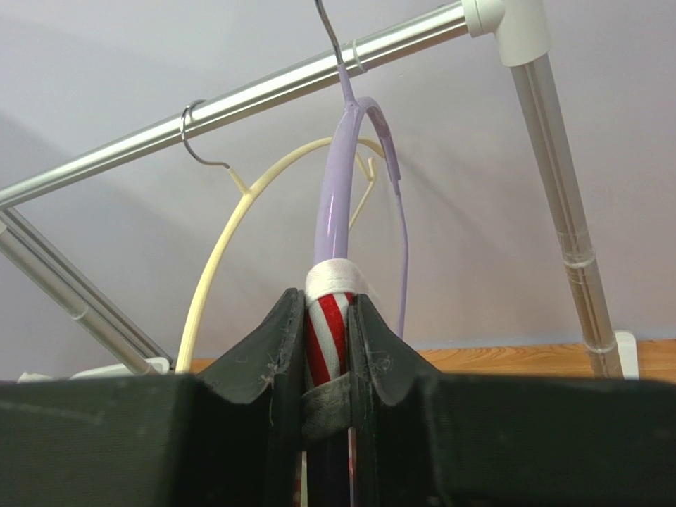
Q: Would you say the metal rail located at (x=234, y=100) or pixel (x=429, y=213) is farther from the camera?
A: Pixel (x=429, y=213).
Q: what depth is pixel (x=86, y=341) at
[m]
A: 0.948 m.
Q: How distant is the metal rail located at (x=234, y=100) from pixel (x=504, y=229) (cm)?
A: 40.6 cm.
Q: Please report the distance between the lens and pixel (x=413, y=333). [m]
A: 0.774 m.
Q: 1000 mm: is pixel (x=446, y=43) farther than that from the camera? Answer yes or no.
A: No.
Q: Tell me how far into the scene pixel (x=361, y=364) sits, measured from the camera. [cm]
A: 8.9 cm.
